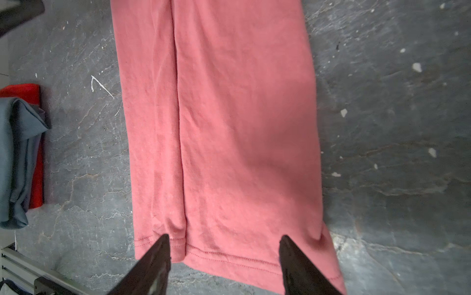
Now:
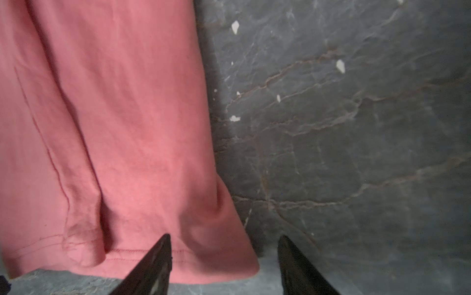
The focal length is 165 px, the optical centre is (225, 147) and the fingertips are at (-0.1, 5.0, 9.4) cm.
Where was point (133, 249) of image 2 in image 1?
[239, 256]
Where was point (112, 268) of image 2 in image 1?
[219, 268]
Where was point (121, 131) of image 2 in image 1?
[243, 170]
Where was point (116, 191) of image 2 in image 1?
[230, 209]
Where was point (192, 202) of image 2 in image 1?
[299, 231]
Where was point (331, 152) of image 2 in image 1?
[420, 213]
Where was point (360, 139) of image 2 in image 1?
[448, 208]
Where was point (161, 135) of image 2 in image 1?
[278, 178]
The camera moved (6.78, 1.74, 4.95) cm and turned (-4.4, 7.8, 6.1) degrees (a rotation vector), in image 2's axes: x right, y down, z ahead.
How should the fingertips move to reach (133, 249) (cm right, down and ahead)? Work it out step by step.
In image 1: (239, 256)
Lens distortion: small
With the camera's turn undone = (239, 256) rotated by (4.4, -7.8, -6.1) degrees = (227, 237)
Shift in x = 227 - 133 = 94 px
Pixels from centre = 227 - 225 = 2 px
Depth = (focal length × move right - pixels from centre × move ahead) / shift = (165 × 6.78 - 2 × 4.95) / 94 = (1118.7 - 9.9) / 94 = 1108.8 / 94 = 11.8 cm
Right of the camera ≈ -6.6 cm
Down from the camera ≈ 6.8 cm
From the fingertips = (right, down, depth) - fingertips = (-6.6, 6.8, 11.8) - (-0.1, 5.0, 9.4) = (-6.5, 1.8, 2.4) cm
Between the fingers? no
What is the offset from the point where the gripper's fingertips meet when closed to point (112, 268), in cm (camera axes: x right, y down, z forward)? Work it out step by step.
In image 1: (219, 268)
Lens distortion: small
With the camera's turn undone = (219, 268) rotated by (4.4, -7.8, -6.1) degrees = (209, 252)
Shift in x = 209 - 112 = 97 px
Pixels from centre = 209 - 225 = -16 px
Depth = (focal length × move right - pixels from centre × move ahead) / shift = (165 × 6.78 - (-16) × 4.95) / 97 = (1118.7 - (-79.2)) / 97 = 1197.9 / 97 = 12.3 cm
Right of the camera ≈ -8.4 cm
Down from the camera ≈ 8.4 cm
From the fingertips = (right, down, depth) - fingertips = (-8.4, 8.4, 12.3) - (-0.1, 5.0, 9.4) = (-8.3, 3.4, 2.9) cm
Between the fingers? no
